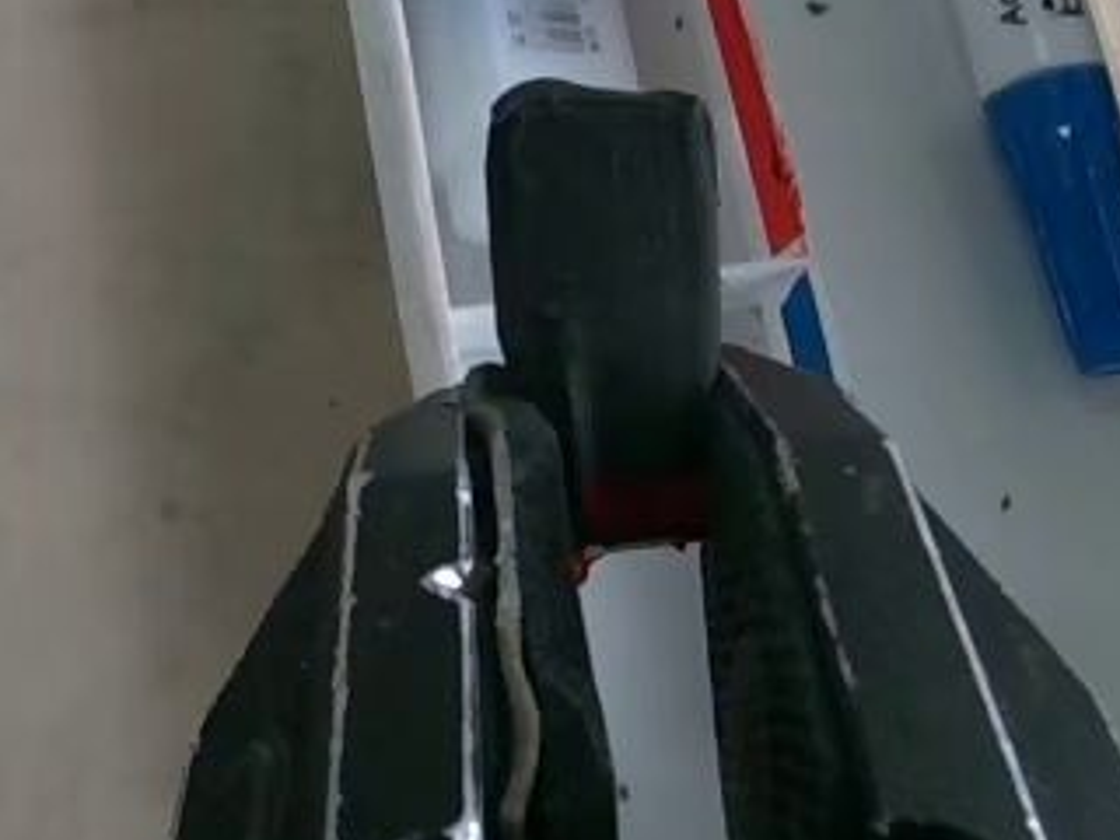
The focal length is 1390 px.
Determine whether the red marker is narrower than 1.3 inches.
Yes
